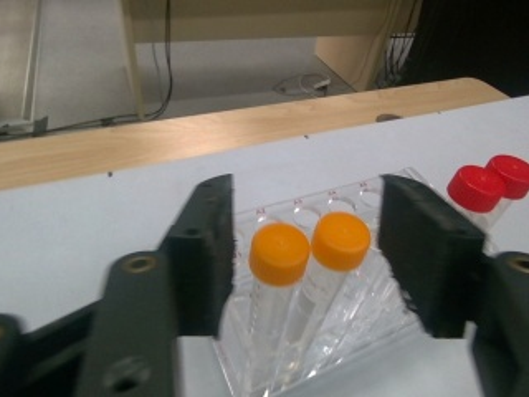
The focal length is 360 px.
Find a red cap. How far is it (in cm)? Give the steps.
Location: (511, 167)
Edges: (494, 157), (528, 191)
Size in pixels = √((528 − 494)² + (191 − 157)²) = 48 px
Real size ≈ 2.1 cm
Distance from the camera = focal length × real size / size in pixels = 360 × 2.1 / 48 = 15.8 cm
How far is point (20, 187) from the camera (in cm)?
29.3
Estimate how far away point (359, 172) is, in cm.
35.6
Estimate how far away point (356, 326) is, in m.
0.205
